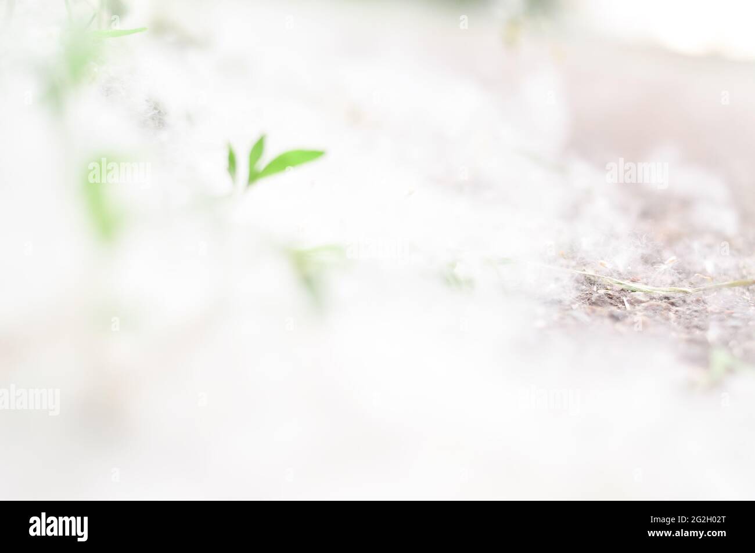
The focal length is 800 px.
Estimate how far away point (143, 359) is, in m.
0.279
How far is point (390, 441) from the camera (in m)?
0.277
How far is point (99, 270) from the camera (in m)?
0.279
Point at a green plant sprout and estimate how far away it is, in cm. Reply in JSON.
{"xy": [271, 166], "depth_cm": 28.7}
